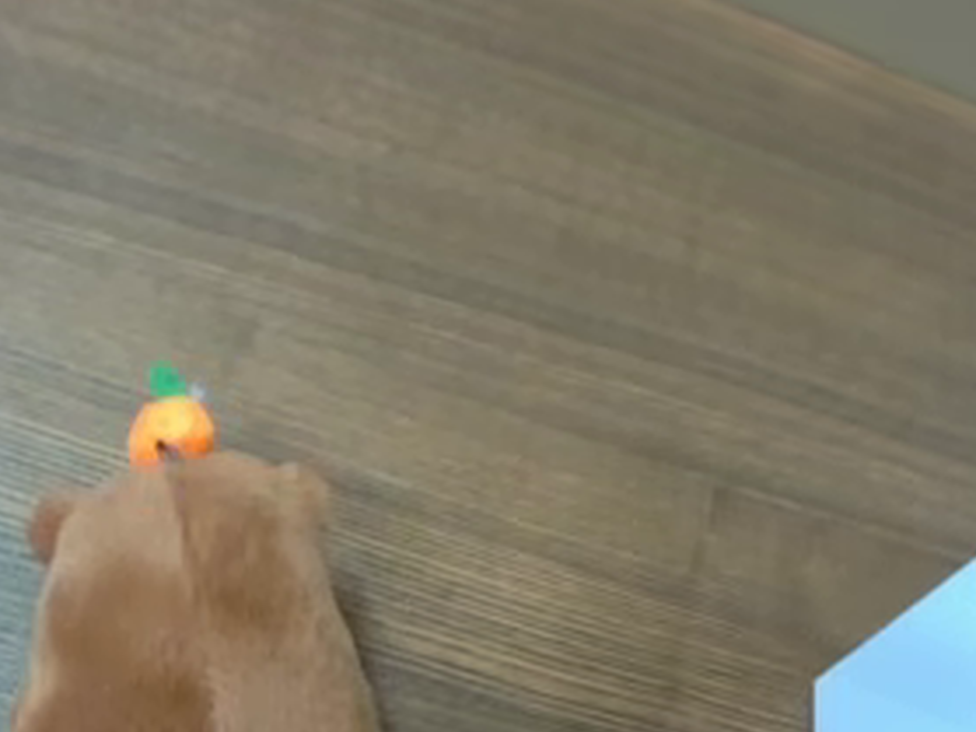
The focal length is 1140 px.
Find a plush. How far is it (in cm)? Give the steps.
Position in the image: (187, 688)
Endpoints: (14, 717), (362, 656)
Apparent size = √((362 - 14)² + (717 - 656)²) = 353 px
Actual size ≈ 7.0 cm
Depth = focal length × actual size / apparent size = 1140 × 7.0 / 353 = 22.6 cm
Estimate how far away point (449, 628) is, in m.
0.338
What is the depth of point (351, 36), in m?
0.456
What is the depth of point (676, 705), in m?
0.346
